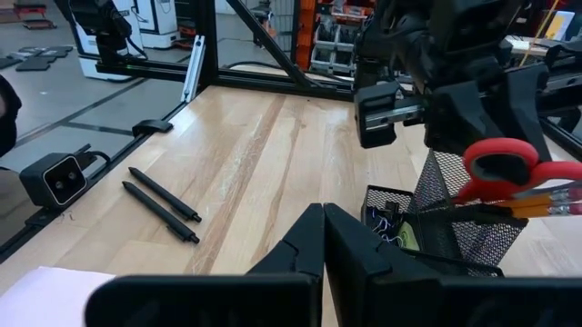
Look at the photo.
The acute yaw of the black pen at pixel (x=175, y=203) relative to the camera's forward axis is 55°.
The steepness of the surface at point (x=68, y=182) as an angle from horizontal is 85°.
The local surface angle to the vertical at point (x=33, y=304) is 88°.
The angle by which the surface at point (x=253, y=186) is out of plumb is 90°.
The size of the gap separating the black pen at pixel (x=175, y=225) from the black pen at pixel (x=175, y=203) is 10 mm.
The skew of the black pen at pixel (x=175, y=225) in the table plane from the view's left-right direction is 38°.
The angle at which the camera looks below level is 34°.
